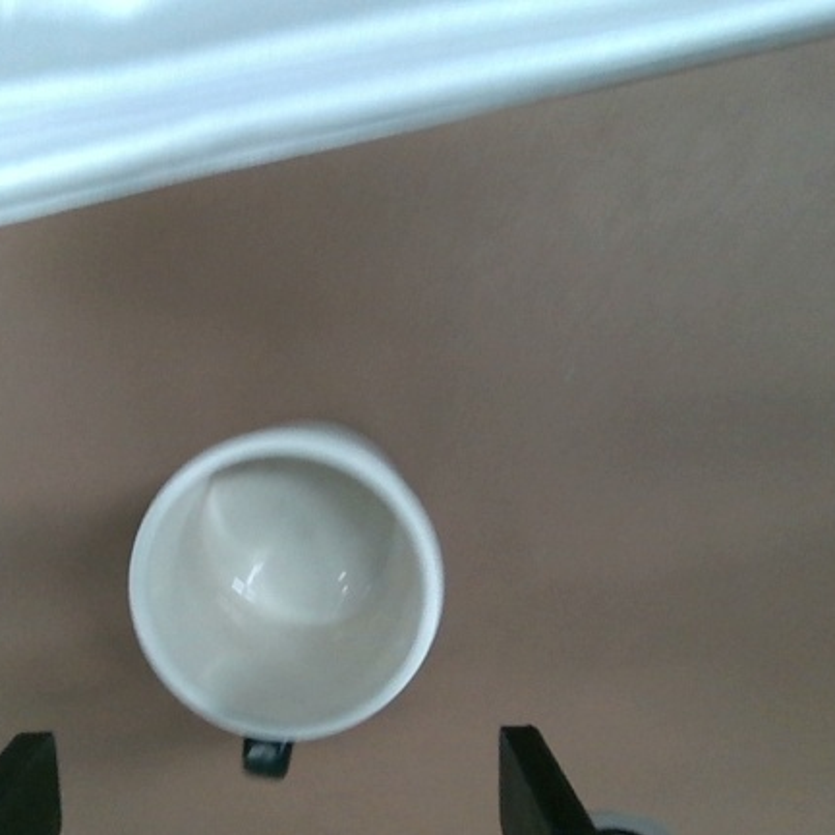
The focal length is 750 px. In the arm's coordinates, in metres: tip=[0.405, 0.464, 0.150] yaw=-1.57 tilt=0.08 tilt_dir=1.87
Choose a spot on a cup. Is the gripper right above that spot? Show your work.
Cup: at (285, 565)
Where the gripper would land: (326, 568)
Gap right in the image ≈ -0.016 m
Gap up in the image ≈ 0.001 m
Image right, in the arm's axes = (cos(yaw), sin(yaw)) = (cos(-1.57), sin(-1.57)) = (0.001, -1.000)
Image up, in the arm's axes = (-sin(yaw), cos(yaw)) = (1.000, 0.001)
Move = gap right * image right + gap up * image up = -0.016 * (0.001, -1.000) + 0.001 * (1.000, 0.001) = (0.001, 0.016) m
New position = tip + move = (0.405, 0.464) + (0.001, 0.016) = (0.406, 0.480) m
Length of the move = sqrt(0.001^2 + 0.016^2) = 0.016 m
Lined up (within 0.02 m)? 0.016 < 0.02, so yes
